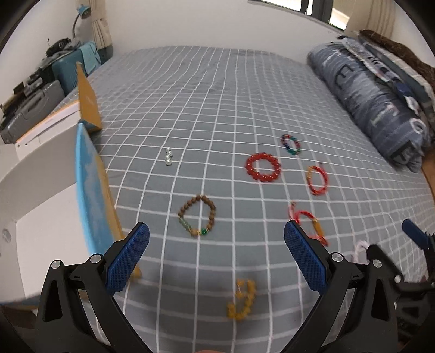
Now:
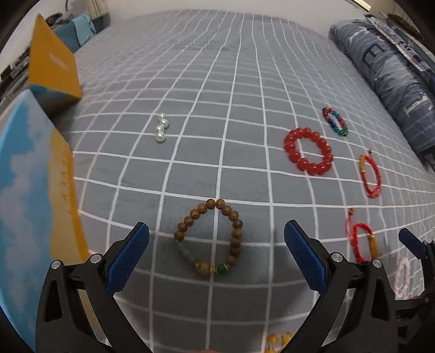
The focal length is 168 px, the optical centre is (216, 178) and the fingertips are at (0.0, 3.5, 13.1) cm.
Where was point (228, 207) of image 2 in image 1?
[207, 199]
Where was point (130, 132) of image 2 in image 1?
[148, 158]
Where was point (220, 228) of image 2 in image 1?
[203, 210]
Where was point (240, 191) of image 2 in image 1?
[215, 191]
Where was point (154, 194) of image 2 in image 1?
[166, 194]
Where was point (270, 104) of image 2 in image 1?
[239, 137]
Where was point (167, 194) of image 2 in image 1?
[174, 193]
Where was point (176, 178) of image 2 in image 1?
[178, 185]
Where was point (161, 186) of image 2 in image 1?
[170, 189]
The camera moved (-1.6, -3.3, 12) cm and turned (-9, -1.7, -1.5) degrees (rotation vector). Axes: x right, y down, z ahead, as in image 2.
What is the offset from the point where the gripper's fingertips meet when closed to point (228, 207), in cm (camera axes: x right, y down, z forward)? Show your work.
In image 1: (207, 199)
Lens distortion: small
Without the rotation = (207, 199) rotated by (9, 1.7, 1.5) degrees = (212, 172)
Shift in y = 172 − 207 = -35 px
Pixels from centre = 172 − 178 = -6 px
Depth = (focal length × move down − pixels from centre × move ahead) / shift = (168 × (-3.3) − (-6) × 12) / (-35) = (-554.4 − (-72)) / (-35) = -482.4 / (-35) = 13.8 cm
Right of the camera = (x − centre x) × depth / focal length = (228 − 216) × 13.8 / 168 = 1.0 cm
Down from the camera = (y − centre y) × depth / focal length = (207 − 178) × 13.8 / 168 = 2.4 cm
From the fingertips = (right, down, depth) − fingertips = (1.0, 2.4, 13.8) − (0.0, 3.5, 13.1) = (1.0, -1.1, 0.7) cm
Between the fingers? maybe
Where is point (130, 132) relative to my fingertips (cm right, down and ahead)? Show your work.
In image 1: (148, 158)
Lens distortion: too large to triangulate
Depth by eye ≈ 18.4 cm
Right of the camera ≈ -10.7 cm
Down from the camera ≈ -5.8 cm
From the fingertips = (right, down, depth) − fingertips = (-10.7, -5.8, 18.4) − (0.0, 3.5, 13.1) = (-10.7, -9.3, 5.3) cm
Between the fingers? no
